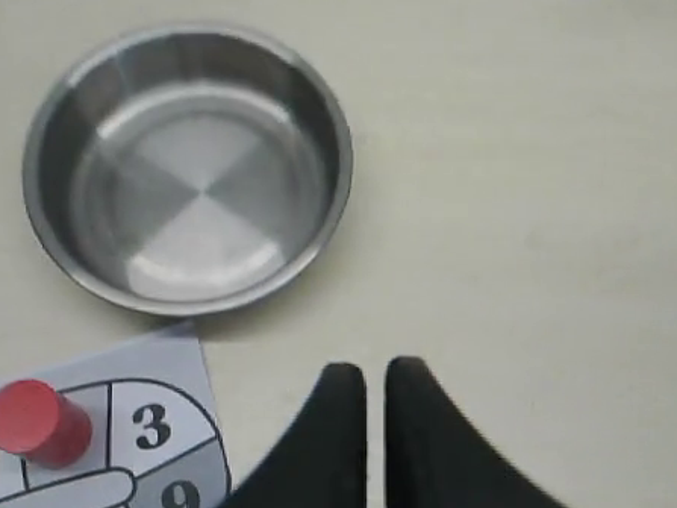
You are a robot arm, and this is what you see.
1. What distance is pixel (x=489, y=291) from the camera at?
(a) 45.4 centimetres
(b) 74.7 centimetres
a
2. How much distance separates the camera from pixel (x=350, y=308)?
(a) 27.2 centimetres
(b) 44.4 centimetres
b
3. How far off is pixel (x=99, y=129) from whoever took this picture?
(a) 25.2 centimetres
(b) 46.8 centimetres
b
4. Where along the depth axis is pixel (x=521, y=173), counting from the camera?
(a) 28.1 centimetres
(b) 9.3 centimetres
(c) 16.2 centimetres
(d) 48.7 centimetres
d
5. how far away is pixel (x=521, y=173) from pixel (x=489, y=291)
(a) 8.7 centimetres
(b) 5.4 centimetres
a
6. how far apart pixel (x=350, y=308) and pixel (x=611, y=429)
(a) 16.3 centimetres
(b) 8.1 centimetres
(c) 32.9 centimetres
a
